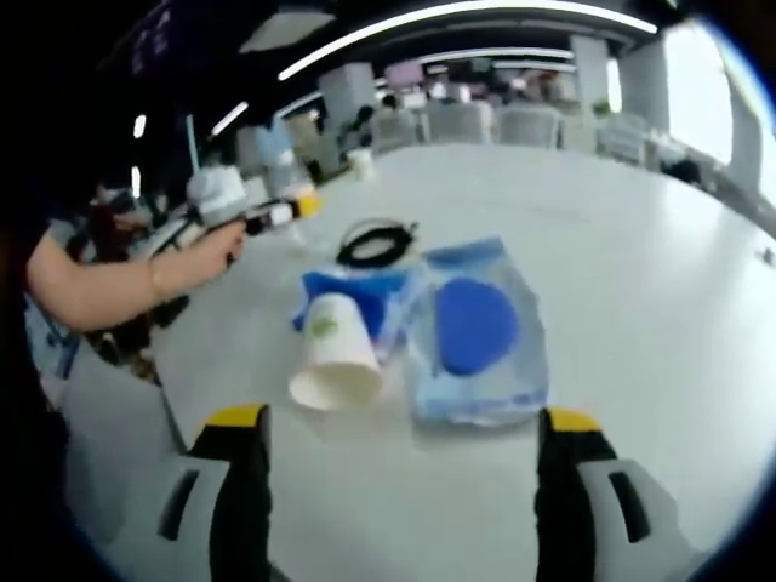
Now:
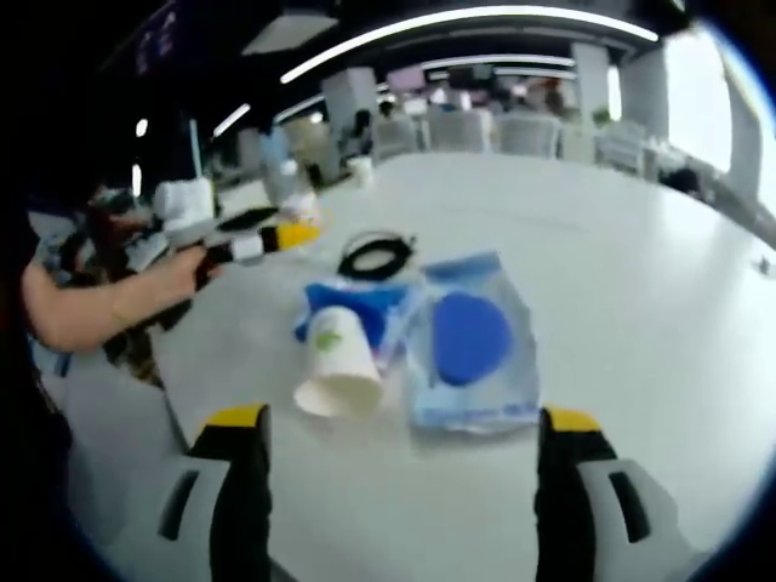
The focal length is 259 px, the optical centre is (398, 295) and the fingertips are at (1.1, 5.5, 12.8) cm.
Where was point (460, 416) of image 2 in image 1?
[465, 407]
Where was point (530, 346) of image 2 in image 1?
[538, 333]
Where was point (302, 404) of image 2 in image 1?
[298, 396]
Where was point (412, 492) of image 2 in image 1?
[415, 489]
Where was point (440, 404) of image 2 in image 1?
[444, 394]
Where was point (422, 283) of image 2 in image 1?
[423, 269]
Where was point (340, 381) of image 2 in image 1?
[336, 370]
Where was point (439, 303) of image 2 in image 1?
[441, 290]
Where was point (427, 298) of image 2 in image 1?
[428, 285]
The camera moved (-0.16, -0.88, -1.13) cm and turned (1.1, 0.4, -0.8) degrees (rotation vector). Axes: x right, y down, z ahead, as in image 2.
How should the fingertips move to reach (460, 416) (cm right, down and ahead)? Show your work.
In image 1: (465, 407)
Lens distortion: small
With the camera's turn undone = (465, 407) rotated by (-1.1, -0.4, 0.8) degrees = (462, 414)
Disparity in x = 462 - 460 = 2 px, too small to triangulate
Depth by eye ≈ 17.7 cm
Right of the camera ≈ 4.7 cm
Down from the camera ≈ 9.2 cm
From the fingertips = (right, down, depth) - fingertips = (4.7, 9.2, 17.7) - (1.1, 5.5, 12.8) = (3.6, 3.7, 4.9) cm
Between the fingers? no
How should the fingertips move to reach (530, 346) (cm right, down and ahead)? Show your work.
In image 1: (538, 333)
Lens distortion: too large to triangulate
Depth by eye ≈ 21.1 cm
Right of the camera ≈ 12.1 cm
Down from the camera ≈ 4.6 cm
From the fingertips = (right, down, depth) - fingertips = (12.1, 4.6, 21.1) - (1.1, 5.5, 12.8) = (11.0, -0.9, 8.3) cm
Between the fingers? no
